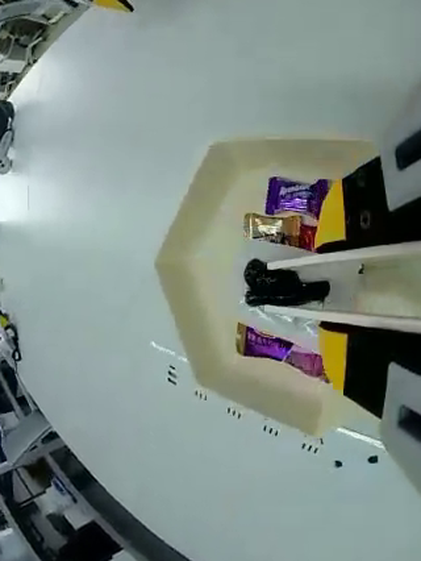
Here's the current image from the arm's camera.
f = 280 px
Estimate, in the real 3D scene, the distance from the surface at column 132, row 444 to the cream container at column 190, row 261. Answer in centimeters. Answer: 35.8cm.
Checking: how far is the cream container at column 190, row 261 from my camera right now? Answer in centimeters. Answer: 23.6cm.
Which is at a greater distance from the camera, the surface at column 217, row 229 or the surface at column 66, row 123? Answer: The surface at column 66, row 123.
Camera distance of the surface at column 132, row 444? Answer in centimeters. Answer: 40.2cm.
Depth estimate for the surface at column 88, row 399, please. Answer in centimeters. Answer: 47.4cm.
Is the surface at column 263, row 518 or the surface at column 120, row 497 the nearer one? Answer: The surface at column 263, row 518.
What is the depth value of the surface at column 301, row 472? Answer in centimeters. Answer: 21.3cm.
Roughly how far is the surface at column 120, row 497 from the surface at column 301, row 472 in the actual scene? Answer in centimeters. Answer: 60.7cm.
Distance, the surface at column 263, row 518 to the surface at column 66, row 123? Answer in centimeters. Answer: 65.4cm.
